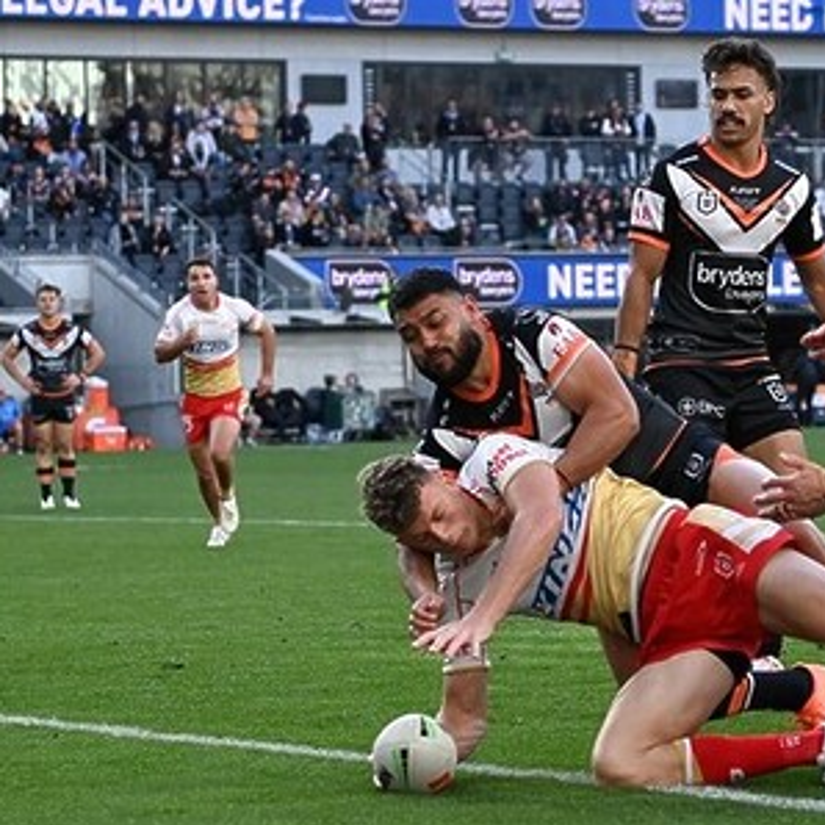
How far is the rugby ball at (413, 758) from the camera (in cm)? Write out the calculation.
Endpoints: (370, 754), (457, 754)
Physical size: about 24.8 cm
Size in the image = 457 - 370 = 87 px
Focal length: about 3280 px
Depth = focal length * physical size / size in the image = 3280 * 24.8 / 87 = 935.0 cm
